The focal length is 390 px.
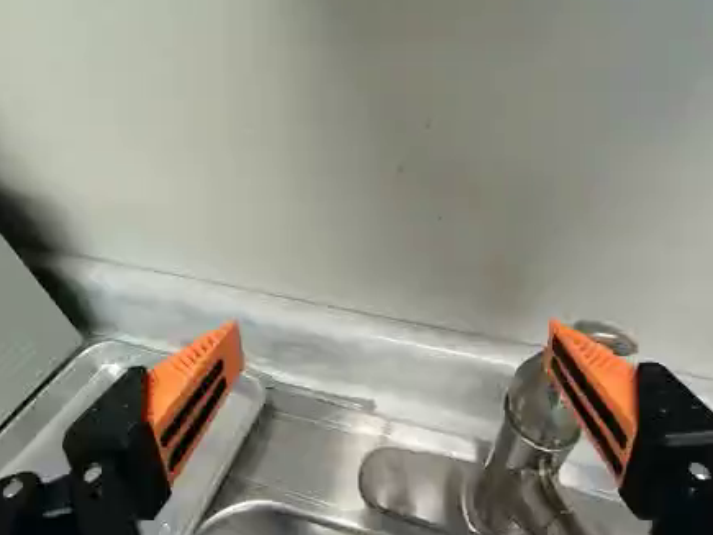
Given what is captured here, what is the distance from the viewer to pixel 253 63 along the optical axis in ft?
0.884

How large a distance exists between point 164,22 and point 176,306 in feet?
0.968

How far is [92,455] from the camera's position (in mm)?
114

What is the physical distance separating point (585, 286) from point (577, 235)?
0.053 metres

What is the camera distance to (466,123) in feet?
0.818

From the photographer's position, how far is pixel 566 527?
20.3cm

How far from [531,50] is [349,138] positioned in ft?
0.434

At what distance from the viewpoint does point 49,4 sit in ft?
0.944

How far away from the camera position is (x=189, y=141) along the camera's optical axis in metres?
0.333

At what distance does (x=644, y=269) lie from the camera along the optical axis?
0.276 m

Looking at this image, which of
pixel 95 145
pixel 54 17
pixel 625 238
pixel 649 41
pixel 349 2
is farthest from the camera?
pixel 95 145

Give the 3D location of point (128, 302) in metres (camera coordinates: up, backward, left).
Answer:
(-0.040, -0.486, 0.263)

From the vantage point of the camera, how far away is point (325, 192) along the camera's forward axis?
32.4cm

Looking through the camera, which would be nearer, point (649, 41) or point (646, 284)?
point (649, 41)

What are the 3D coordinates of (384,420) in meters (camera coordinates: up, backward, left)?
(-0.162, -0.425, -0.031)

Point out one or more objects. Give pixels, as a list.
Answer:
- lever (607, 338)

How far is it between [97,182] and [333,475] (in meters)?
0.366
